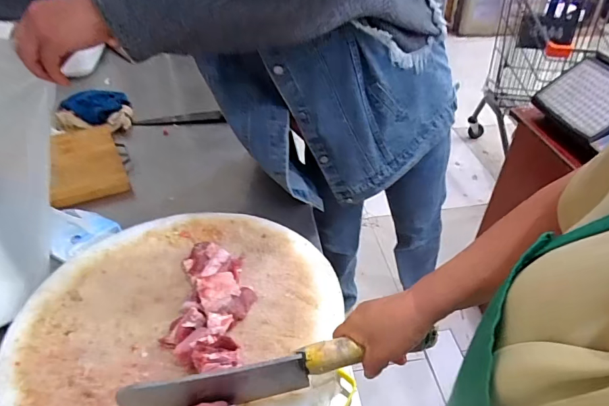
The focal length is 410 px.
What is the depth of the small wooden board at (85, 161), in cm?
96.2
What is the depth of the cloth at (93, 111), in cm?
111.5
